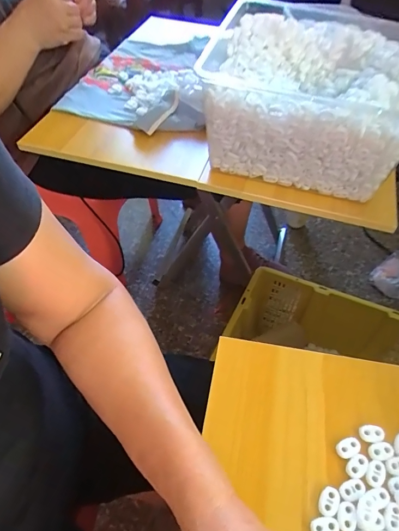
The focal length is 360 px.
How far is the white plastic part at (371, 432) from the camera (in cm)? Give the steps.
Endpoints: (358, 434), (385, 434)
Real span ≈ 2.4 cm
Span in the image = 385 - 358 = 27 px
Distance from the camera = focal length × real span / span in the image = 360 × 2.4 / 27 = 32.0 cm
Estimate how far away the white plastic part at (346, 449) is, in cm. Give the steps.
Endpoints: (337, 454), (358, 441)
Real span ≈ 2.3 cm
Span in the image = √((358 - 337)² + (454 - 441)²) = 25 px
Distance from the camera = focal length × real span / span in the image = 360 × 2.3 / 25 = 33.1 cm
